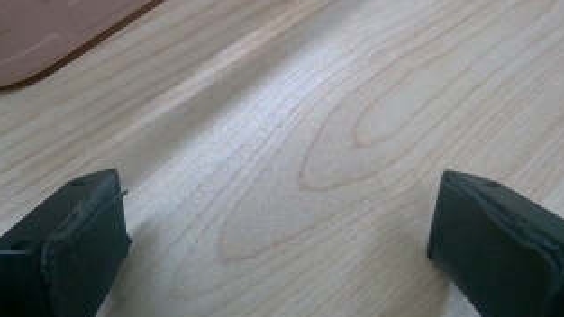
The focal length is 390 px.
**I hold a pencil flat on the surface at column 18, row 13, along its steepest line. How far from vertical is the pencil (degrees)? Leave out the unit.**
1

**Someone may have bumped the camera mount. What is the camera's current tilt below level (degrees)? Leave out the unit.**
59

